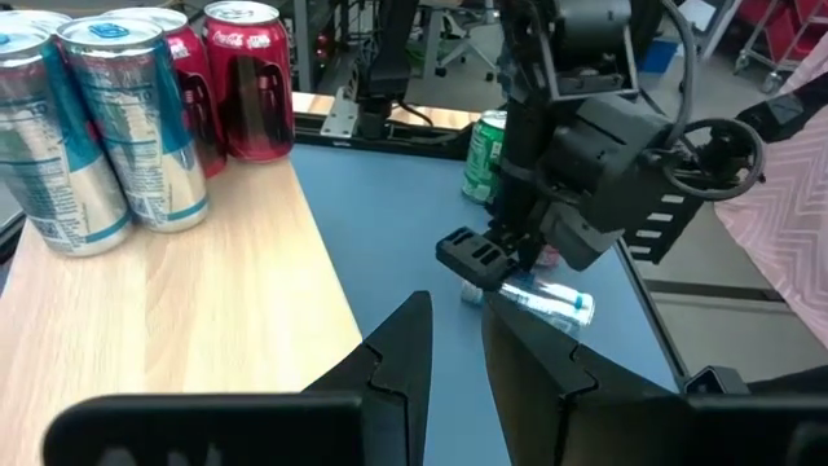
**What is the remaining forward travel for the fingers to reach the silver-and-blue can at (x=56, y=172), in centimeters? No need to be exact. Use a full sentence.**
Ignoring sideways offset, the silver-and-blue can at (x=56, y=172) is ahead of the fingertips along the approach axis by 14 centimeters.

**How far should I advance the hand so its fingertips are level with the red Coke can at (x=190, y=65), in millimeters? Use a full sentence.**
The forward distance from the fingertips along the approach axis to the red Coke can at (x=190, y=65) is 214 millimeters.

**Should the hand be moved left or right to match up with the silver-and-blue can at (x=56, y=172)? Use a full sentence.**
In this image, the silver-and-blue can at (x=56, y=172) sits on the gripper's left.

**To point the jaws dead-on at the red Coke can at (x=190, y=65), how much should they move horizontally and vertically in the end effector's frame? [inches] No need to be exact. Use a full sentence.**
The sideways and vertical offset from the gripper's axis to the red Coke can at (x=190, y=65) is 7 inches left and 3 inches up.

